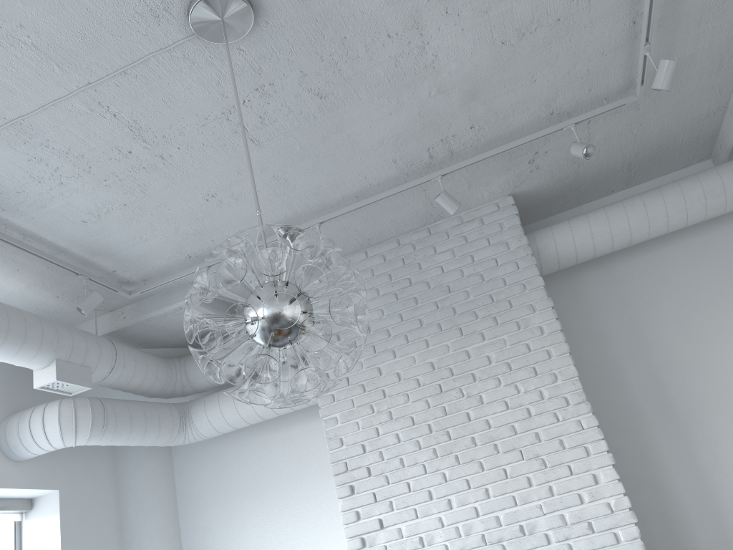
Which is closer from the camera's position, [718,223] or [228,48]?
[228,48]

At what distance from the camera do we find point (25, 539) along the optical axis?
4.30 m

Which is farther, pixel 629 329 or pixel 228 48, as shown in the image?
pixel 629 329

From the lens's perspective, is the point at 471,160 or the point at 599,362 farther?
the point at 599,362

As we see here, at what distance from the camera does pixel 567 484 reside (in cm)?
360

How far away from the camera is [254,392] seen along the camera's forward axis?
1797mm

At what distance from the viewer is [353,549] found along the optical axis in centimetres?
386

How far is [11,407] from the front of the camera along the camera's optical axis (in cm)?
420

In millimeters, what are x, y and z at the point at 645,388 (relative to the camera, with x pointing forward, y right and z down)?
(4183, 1837, 748)

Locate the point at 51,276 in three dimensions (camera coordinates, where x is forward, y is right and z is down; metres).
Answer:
(3.88, -1.93, 0.01)

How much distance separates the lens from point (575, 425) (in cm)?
369

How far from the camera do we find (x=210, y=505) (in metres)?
4.91

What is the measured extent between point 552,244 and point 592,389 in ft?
3.35

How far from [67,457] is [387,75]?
3507mm

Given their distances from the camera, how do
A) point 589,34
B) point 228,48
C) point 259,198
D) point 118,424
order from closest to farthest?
point 228,48, point 589,34, point 259,198, point 118,424

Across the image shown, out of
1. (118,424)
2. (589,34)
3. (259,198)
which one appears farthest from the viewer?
(118,424)

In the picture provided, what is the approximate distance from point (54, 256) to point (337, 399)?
194cm

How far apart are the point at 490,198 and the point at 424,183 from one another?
0.73 m

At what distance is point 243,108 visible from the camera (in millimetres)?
2944

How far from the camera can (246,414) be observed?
15.0ft

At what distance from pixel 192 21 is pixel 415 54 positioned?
1.01m

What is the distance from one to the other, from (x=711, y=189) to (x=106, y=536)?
477 cm

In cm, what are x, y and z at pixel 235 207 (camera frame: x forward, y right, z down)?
(367, -76, -39)
